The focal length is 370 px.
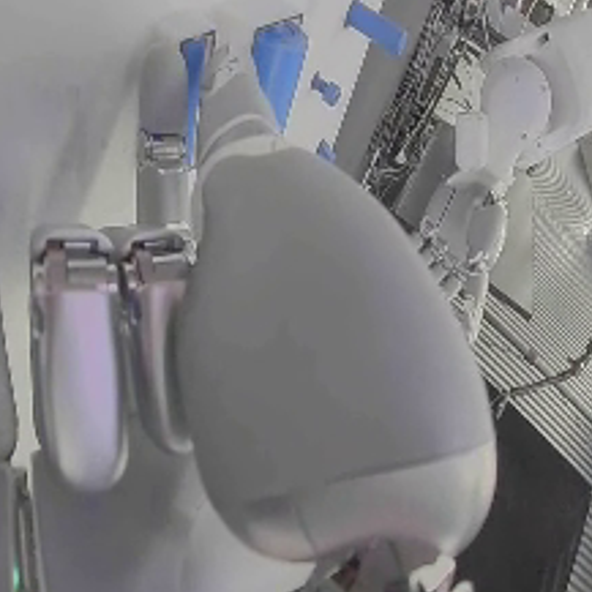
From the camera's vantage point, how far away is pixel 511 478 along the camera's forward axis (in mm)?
1191

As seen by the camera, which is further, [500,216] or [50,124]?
[500,216]

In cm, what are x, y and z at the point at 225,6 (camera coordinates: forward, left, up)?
(12.6, 2.6, 9.3)

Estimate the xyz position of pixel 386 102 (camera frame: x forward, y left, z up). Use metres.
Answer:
(0.617, -0.171, 0.269)

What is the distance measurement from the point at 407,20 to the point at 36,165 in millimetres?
490

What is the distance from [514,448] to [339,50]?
4.519ft

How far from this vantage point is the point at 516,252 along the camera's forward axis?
82.5 centimetres

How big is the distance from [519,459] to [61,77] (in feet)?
5.044

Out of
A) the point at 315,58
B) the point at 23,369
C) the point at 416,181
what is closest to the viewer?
the point at 23,369

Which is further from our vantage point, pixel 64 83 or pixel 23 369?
pixel 23 369

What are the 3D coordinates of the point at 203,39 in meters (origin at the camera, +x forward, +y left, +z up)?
(0.110, 0.031, 0.071)

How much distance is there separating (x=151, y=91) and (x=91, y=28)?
0.100ft

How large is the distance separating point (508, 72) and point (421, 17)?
0.804 ft

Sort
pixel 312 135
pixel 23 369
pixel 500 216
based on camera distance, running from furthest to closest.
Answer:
1. pixel 500 216
2. pixel 312 135
3. pixel 23 369

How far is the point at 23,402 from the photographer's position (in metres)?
0.153

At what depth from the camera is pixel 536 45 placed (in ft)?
1.163

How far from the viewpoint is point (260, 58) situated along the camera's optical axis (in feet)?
0.443

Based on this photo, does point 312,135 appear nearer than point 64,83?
No

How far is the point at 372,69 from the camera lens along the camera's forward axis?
395 mm

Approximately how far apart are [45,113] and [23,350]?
9.4 cm

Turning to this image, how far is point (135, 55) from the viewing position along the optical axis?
0.103 meters

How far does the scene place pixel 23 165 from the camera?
0.290ft

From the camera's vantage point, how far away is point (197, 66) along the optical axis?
112 mm
